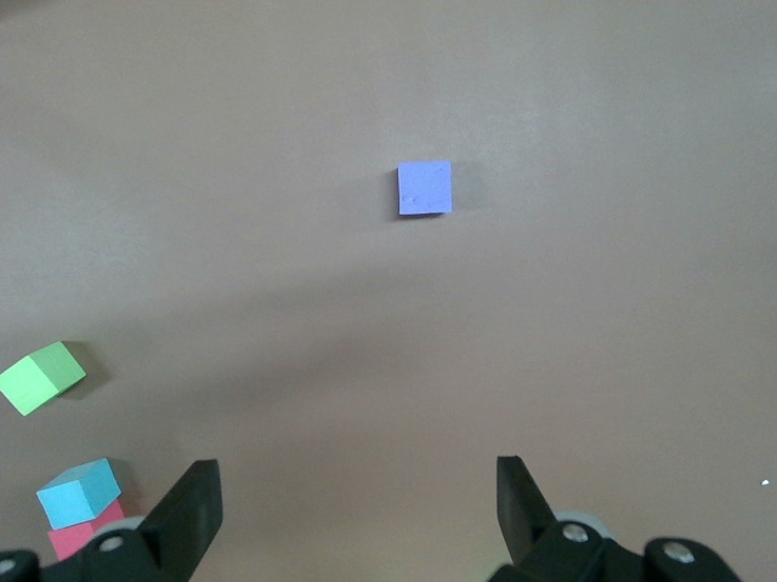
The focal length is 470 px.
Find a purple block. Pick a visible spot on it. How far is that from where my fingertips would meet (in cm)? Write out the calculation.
Where the fingertips would meet: pixel (360, 463), depth ≈ 16.4 cm
Purple block: pixel (425, 181), depth ≈ 53.7 cm
Ahead = object depth - fingertip depth = 53.7 - 16.4 = 37.3 cm
Right of the fingertips ≈ 5.0 cm
Down from the fingertips ≈ -18.7 cm
Distance = sqrt(ahead^2 + right^2 + down^2) = sqrt(37.3^2 + 5.0^2 + (-18.7)^2) = 42.0 cm
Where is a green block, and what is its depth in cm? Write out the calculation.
Location: (50, 370)
Edges: (26, 356), (52, 397)
Apparent span = sqrt((52 - 26)^2 + (397 - 356)^2) = 49 px
Physical span ≈ 6.0 cm
Depth = focal length * physical span / apparent span = 470 * 6.0 / 49 = 57.6 cm
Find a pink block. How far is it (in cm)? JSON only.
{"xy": [68, 540], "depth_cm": 63.1}
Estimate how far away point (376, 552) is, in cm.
68.7
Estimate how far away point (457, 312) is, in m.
0.62
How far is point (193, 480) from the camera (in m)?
0.13
